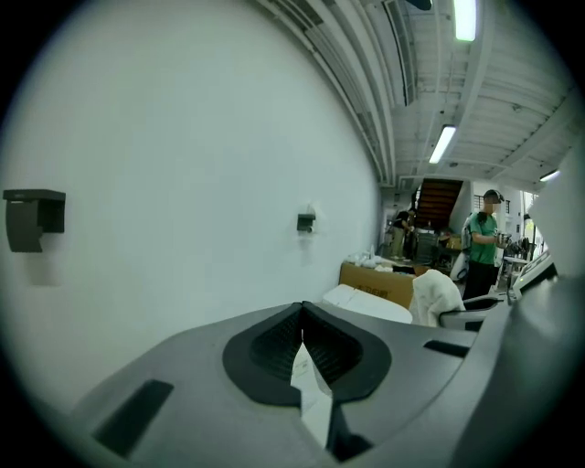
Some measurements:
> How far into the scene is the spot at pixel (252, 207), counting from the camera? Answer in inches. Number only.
23
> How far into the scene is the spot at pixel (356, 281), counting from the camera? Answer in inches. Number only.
56
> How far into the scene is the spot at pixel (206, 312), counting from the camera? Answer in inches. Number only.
17
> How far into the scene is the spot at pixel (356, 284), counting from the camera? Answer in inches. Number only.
56
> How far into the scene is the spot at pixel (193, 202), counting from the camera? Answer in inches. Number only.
15
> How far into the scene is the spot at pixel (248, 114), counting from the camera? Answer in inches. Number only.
18
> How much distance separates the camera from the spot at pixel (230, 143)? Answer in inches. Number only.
17
